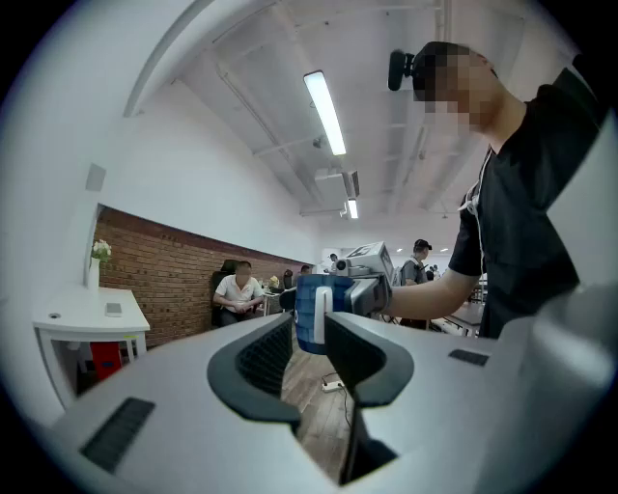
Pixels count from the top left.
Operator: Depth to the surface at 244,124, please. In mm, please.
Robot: The camera is 1649 mm from the surface at 244,124.
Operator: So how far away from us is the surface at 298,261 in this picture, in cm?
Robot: Depth: 419.1 cm.
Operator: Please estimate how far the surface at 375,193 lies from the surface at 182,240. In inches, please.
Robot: Somewhere around 166.6 in.
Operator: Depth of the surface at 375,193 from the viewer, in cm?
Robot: Its depth is about 368.5 cm.
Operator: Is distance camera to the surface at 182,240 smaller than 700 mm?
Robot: no
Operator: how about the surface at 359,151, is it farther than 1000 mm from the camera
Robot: yes
